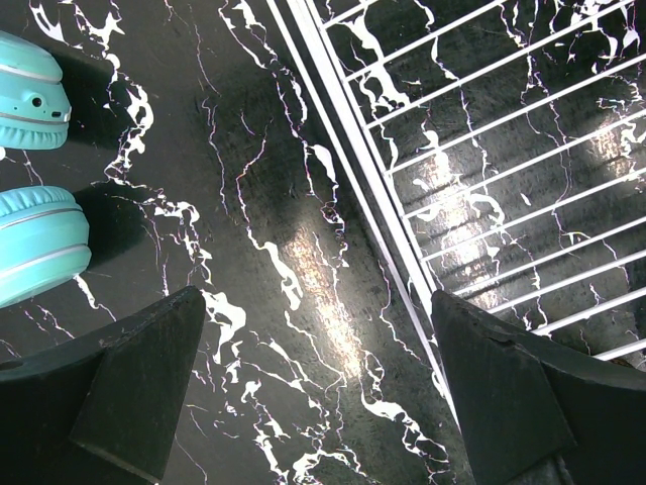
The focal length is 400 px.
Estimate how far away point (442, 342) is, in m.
0.137
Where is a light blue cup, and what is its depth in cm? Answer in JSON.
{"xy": [34, 105], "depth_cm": 20.6}
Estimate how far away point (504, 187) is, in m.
0.255
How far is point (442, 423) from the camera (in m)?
0.298
